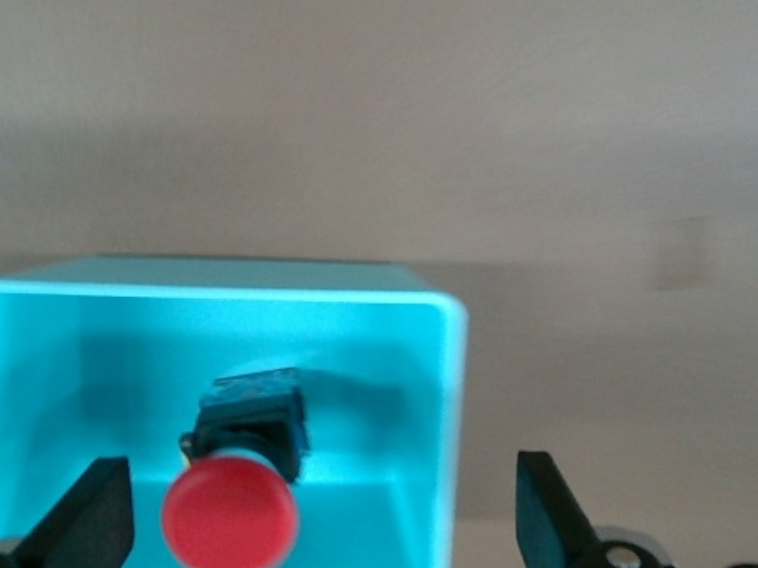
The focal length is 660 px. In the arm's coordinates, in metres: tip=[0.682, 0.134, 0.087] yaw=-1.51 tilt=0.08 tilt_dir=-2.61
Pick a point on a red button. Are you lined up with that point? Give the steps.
Red button: pixel (231, 516)
Spot straight below the gripper: (334, 342)
Offset right in the picture ≈ -0.028 m
Offset up in the picture ≈ -0.022 m
Picture right, in the arm's axes = (cos(yaw), sin(yaw)) = (cos(-1.51), sin(-1.51)) = (0.061, -0.998)
Picture up, in the arm's axes = (-sin(yaw), cos(yaw)) = (0.998, 0.061)
Move = offset right × picture right + offset up × picture up = -0.028 × (0.061, -0.998) + (-0.022) × (0.998, 0.061) = (-0.024, 0.027) m
Target = tip + move = (0.682, 0.134) + (-0.024, 0.027) = (0.658, 0.161) m
Length of the move = √((-0.024)² + 0.027²) = 0.036 m
Lined up (within 0.02 m)? 0.036 ≥ 0.02, so no
